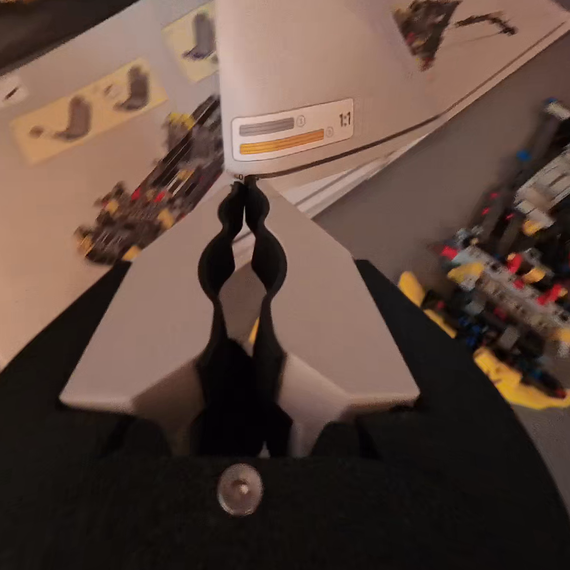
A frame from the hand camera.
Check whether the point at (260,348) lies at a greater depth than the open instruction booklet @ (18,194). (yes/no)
no
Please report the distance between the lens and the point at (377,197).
The camera is 267 millimeters from the point at (377,197).
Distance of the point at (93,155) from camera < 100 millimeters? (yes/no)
no
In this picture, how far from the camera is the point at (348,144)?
The point at (348,144) sits about 160 millimeters away.
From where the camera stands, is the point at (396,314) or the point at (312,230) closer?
The point at (396,314) is closer to the camera.
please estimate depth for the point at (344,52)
I'd estimate 152 millimeters.
